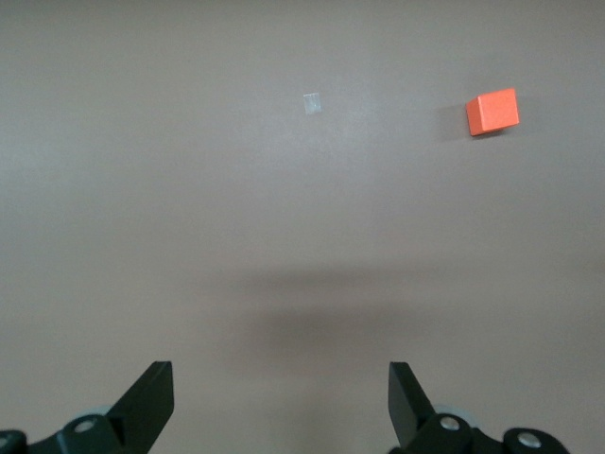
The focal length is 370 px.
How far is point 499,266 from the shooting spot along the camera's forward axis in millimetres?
562

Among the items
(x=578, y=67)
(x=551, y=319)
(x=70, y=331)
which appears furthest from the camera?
(x=70, y=331)

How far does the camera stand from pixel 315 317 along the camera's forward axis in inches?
23.40

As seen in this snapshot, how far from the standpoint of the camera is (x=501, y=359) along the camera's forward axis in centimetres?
58.0

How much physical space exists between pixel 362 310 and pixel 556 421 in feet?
1.181

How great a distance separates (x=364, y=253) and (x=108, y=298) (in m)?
0.436

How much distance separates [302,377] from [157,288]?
0.931 ft

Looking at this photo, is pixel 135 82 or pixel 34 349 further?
pixel 34 349

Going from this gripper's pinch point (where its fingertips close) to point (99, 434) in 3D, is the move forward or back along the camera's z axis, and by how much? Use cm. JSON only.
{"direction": "back", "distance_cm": 6.5}

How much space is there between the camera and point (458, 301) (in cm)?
57.4

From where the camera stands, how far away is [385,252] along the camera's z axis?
0.573 meters

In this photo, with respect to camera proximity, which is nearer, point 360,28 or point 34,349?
point 360,28

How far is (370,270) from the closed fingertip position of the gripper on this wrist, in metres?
0.429

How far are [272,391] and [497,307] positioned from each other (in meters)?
0.389

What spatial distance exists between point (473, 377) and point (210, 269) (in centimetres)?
46.0

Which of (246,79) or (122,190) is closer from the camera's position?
(246,79)

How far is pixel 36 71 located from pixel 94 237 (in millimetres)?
278

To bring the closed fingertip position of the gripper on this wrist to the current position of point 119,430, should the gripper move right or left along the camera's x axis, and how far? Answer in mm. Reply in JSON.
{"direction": "left", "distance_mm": 47}

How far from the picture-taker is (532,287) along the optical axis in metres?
0.562

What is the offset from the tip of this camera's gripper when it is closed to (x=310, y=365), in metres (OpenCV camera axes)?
(0.019, 0.160, 0.441)

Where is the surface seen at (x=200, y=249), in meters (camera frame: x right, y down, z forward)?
(-0.170, 0.029, 0.595)

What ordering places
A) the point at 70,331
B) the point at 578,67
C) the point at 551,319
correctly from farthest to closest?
the point at 70,331 > the point at 551,319 > the point at 578,67

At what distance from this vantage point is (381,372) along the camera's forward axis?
1.958 feet

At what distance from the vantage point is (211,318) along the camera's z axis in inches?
23.95

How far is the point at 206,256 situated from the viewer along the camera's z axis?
596 millimetres

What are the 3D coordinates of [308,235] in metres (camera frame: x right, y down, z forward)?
(0.005, 0.006, 0.579)

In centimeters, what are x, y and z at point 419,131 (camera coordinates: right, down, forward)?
(17.0, -14.8, 54.7)
